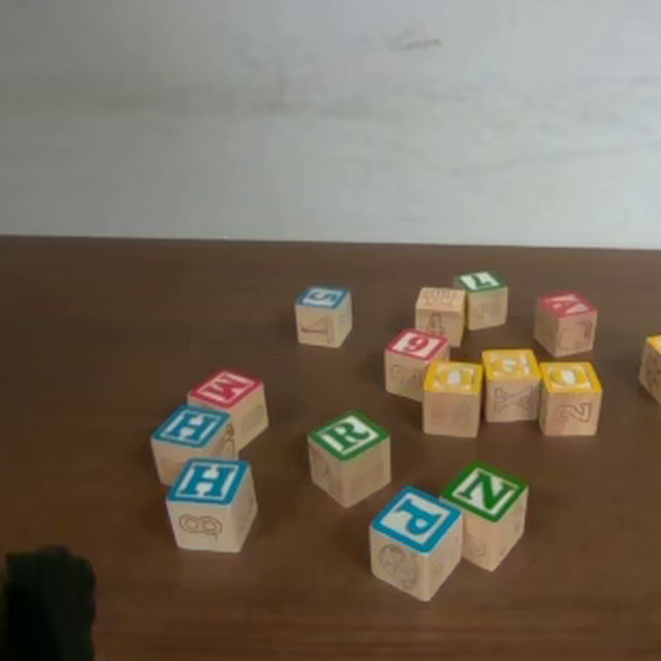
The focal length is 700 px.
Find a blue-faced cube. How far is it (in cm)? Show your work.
Pixel: (418, 523)
Edge pixels: (373, 521), (457, 563)
Size in pixels = √((457 − 373)² + (563 − 521)²) = 94 px
Physical size ≈ 4.2 cm
Distance = focal length × physical size ÷ size in pixels = 700 × 4.2 ÷ 94 = 31.3 cm
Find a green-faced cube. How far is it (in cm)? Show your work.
Pixel: (348, 446)
Edge pixels: (312, 478), (388, 440)
Size in pixels = √((388 − 312)² + (478 − 440)²) = 85 px
Physical size ≈ 4.4 cm
Distance = focal length × physical size ÷ size in pixels = 700 × 4.4 ÷ 85 = 36.2 cm
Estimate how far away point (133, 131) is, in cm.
58.7
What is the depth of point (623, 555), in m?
0.317
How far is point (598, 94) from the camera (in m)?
0.553
